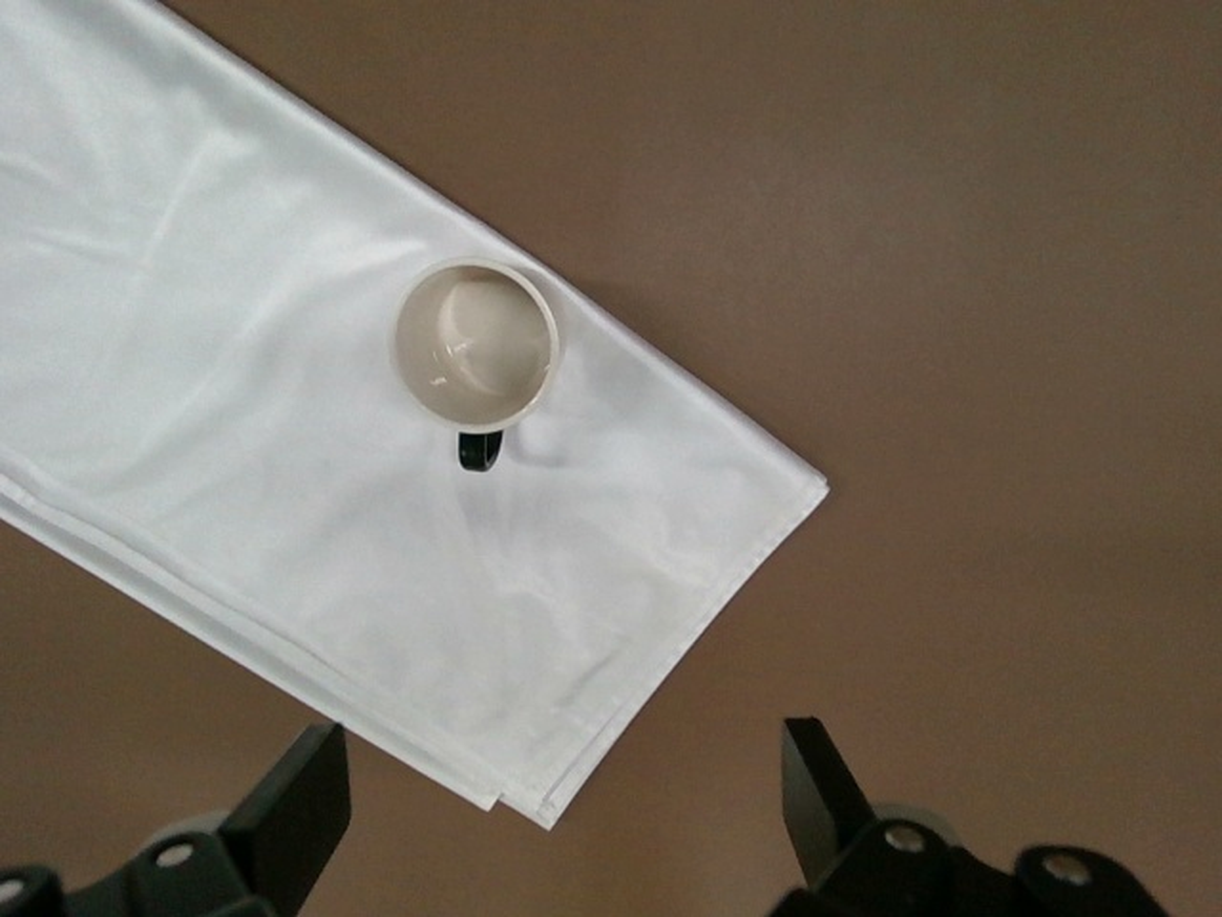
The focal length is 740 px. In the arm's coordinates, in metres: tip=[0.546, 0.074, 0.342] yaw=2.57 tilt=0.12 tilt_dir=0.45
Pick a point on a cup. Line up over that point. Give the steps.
Cup: pixel (478, 333)
Spot straight below the gripper: (626, 440)
Error right in the image ≈ -0.097 m
Error up in the image ≈ 0.071 m
Image right, in the arm's axes = (cos(yaw), sin(yaw)) = (cos(2.57), sin(2.57)) = (-0.841, 0.541)
Image up, in the arm's axes = (-sin(yaw), cos(yaw)) = (-0.541, -0.841)
Move = error right × image right + error up × image up = -0.097 × (-0.841, 0.541) + 0.071 × (-0.541, -0.841) = (0.043, -0.112) m
Target = tip + move = (0.546, 0.074) + (0.043, -0.112) = (0.589, -0.038) m
Distance to move = √(0.043² + (-0.112)²) = 0.120 m
Lined up before moving (within 0.02 m)? 0.120 ≥ 0.02, so no
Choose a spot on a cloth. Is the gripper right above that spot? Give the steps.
Cloth: pixel (218, 444)
Spot straight below the gripper: (626, 440)
Error right in the image ≈ -0.282 m
Error up in the image ≈ -0.001 m
Image right, in the arm's axes = (cos(yaw), sin(yaw)) = (cos(2.57), sin(2.57)) = (-0.841, 0.541)
Image up, in the arm's axes = (-sin(yaw), cos(yaw)) = (-0.541, -0.841)
Move = error right × image right + error up × image up = -0.282 × (-0.841, 0.541) + (-0.001) × (-0.541, -0.841) = (0.238, -0.152) m
Target = tip + move = (0.546, 0.074) + (0.238, -0.152) = (0.784, -0.078) m
Distance to move = √(0.238² + (-0.152)²) = 0.282 m
Lined up (within 0.02 m)? 0.282 ≥ 0.02, so no
